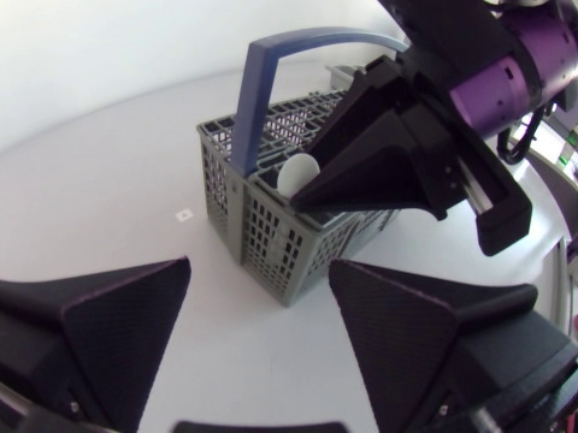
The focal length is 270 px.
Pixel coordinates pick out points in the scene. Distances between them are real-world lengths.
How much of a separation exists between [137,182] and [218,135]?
0.183 metres

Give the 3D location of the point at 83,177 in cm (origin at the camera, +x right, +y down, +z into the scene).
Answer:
(-29.6, -5.2, 31.2)

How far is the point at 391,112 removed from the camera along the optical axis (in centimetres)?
11.0

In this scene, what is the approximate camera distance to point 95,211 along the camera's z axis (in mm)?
279

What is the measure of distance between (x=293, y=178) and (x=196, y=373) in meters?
0.176

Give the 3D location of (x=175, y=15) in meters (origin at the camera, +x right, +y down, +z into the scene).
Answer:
(-0.238, -0.438, 0.436)

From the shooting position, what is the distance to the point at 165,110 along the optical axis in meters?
0.463

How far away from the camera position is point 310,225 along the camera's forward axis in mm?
165

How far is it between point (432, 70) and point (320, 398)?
243 millimetres

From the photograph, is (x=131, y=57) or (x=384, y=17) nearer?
(x=131, y=57)

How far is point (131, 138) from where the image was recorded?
0.387 metres

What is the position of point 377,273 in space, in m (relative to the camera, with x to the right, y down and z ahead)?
(0.027, 0.017, 0.079)

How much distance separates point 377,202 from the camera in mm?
131

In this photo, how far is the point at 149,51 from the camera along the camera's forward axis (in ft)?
1.494

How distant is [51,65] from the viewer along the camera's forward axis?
0.309 m

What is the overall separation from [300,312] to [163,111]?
1.448ft

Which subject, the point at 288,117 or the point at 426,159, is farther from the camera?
the point at 288,117

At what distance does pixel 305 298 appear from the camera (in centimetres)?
25.9

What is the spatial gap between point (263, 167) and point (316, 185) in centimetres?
6.1

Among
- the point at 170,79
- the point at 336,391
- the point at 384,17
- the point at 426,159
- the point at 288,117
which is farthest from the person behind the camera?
the point at 384,17

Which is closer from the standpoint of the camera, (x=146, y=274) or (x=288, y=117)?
(x=146, y=274)

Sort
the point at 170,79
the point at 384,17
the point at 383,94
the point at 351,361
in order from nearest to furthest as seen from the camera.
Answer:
the point at 383,94
the point at 351,361
the point at 170,79
the point at 384,17

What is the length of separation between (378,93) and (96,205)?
335mm
